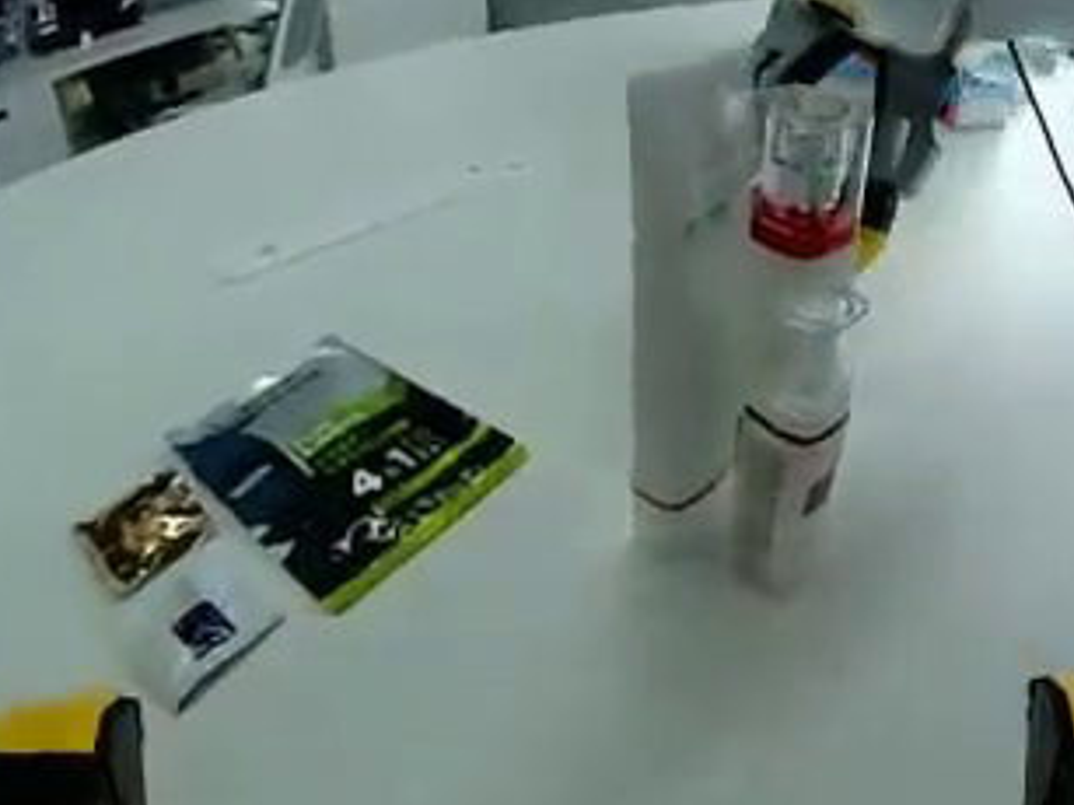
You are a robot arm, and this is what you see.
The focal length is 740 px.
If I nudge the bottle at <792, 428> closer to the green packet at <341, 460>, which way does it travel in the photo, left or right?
left
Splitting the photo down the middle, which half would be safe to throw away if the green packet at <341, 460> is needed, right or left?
right
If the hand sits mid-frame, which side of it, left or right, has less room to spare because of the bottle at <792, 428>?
right
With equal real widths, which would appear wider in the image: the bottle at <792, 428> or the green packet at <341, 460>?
the bottle
